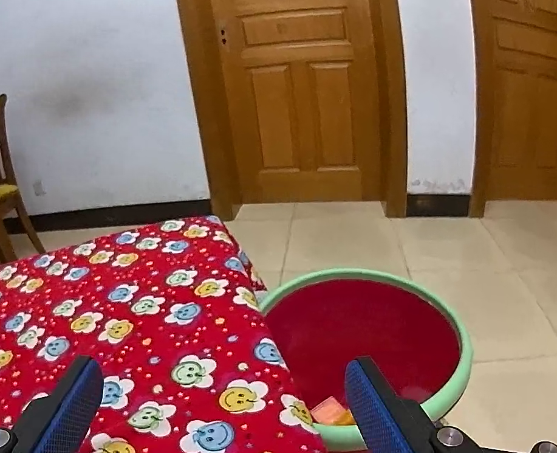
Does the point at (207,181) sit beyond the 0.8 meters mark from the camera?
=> yes
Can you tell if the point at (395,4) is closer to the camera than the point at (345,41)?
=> yes
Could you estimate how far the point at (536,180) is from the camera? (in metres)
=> 1.86
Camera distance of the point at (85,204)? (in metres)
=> 1.98
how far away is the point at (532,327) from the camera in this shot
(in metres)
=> 1.02
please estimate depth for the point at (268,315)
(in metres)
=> 0.43
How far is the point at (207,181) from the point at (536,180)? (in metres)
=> 1.91
